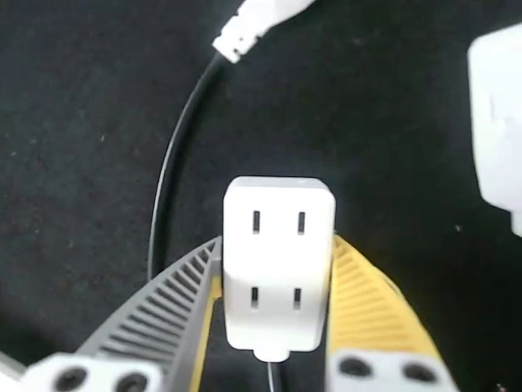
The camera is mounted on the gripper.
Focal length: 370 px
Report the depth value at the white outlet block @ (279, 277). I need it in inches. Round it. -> The white outlet block @ (279, 277) has a depth from the camera of 4 in.
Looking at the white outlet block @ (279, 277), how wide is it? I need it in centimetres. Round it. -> The real width of the white outlet block @ (279, 277) is roughly 3 cm.
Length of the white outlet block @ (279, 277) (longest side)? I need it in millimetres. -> In the real world, the longest dimension of the white outlet block @ (279, 277) is about 57 mm.
